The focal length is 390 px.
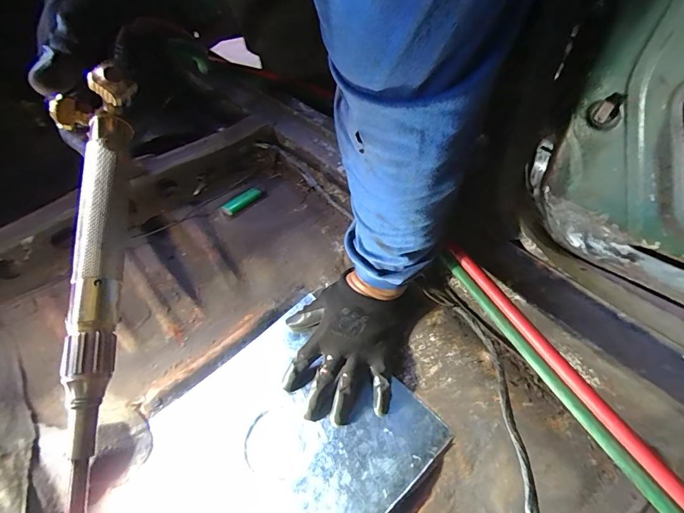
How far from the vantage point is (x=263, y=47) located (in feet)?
2.21

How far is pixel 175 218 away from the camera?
0.61 m

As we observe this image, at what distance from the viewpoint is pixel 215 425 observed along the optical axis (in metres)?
0.69

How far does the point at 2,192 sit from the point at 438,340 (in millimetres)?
945

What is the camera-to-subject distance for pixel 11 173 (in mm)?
862

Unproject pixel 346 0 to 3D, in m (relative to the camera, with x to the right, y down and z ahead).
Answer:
(0.002, -0.130, 0.197)

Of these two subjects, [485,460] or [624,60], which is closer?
[624,60]

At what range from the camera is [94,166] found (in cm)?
26.4

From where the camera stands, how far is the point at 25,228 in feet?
1.74

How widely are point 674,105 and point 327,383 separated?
0.40 meters

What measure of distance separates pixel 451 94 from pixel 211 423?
2.231 ft

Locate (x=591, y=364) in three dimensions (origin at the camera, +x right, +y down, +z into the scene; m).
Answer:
(0.244, 0.105, 0.377)

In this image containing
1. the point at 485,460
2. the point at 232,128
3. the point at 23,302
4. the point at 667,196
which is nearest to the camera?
the point at 667,196

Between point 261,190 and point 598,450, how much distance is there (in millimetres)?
566

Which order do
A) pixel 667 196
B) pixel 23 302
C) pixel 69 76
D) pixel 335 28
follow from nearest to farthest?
pixel 335 28 < pixel 69 76 < pixel 667 196 < pixel 23 302

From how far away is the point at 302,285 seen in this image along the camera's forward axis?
577 millimetres

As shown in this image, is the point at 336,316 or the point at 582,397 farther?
the point at 336,316

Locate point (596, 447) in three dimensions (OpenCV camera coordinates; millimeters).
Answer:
(249, 187, 378)

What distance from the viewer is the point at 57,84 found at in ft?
0.82

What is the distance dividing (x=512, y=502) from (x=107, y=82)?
1.604ft

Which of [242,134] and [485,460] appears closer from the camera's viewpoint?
[485,460]

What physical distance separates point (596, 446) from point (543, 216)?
23.2 cm

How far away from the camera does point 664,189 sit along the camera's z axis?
29.4 cm
